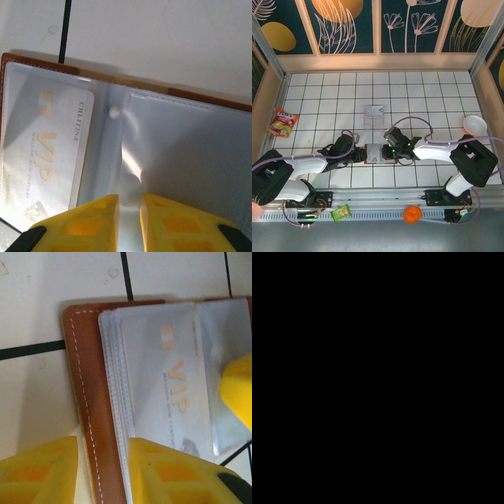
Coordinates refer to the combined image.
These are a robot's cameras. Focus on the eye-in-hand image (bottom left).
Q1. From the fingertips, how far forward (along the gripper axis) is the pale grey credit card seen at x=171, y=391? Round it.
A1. about 3 centimetres

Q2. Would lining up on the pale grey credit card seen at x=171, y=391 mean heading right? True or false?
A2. true

